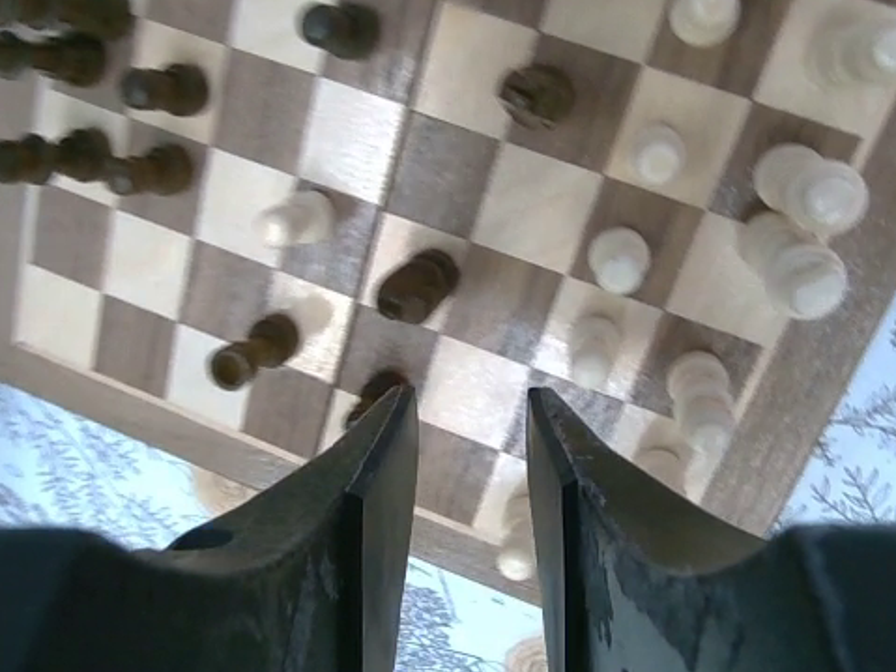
Q: Suppose the board at (128, 287) moved straight down the image without any sideways drift. Would it end up in the left half of the frame?
A: yes
Q: If the gripper must move toward the pale pawn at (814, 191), should it shift left or right in this view?
A: right
Q: If I draw an arrow from the gripper to the pale pawn, does it point left or right?
A: right
